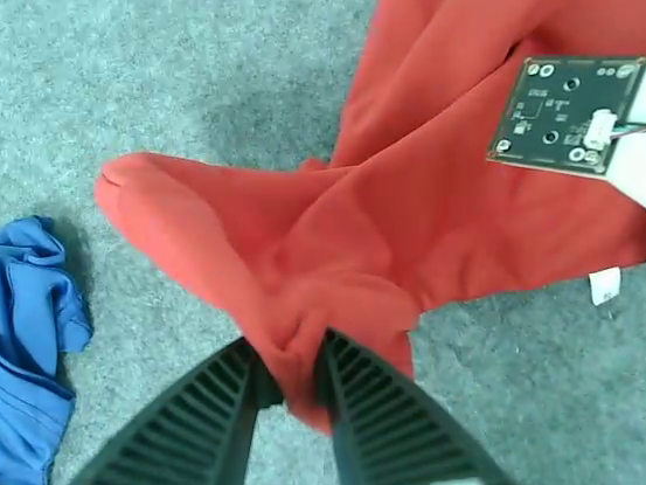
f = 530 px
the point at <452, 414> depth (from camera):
26.7 cm
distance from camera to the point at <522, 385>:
26.3 cm
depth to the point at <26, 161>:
30.5 cm
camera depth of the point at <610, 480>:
26.8 cm
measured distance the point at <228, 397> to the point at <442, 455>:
4.2 cm
